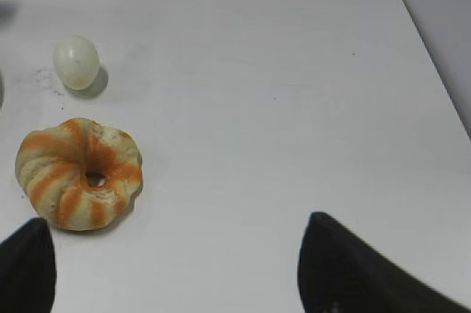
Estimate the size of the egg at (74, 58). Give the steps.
True size ~ 5.0 cm
Endpoints: (66, 40), (88, 86)
Apparent size = sqrt((88 - 66)**2 + (86 - 40)**2) = 51 px
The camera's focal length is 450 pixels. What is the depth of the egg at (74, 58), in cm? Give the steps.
Depth = focal length * true size / apparent size = 450 * 5.0 / 51 = 44.1 cm
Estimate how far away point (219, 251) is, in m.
0.38
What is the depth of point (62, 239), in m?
0.38
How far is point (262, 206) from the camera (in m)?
0.40
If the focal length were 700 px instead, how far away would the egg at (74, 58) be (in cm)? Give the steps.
Depth = focal length * true size / apparent size = 700 * 5.0 / 51 = 68.6 cm
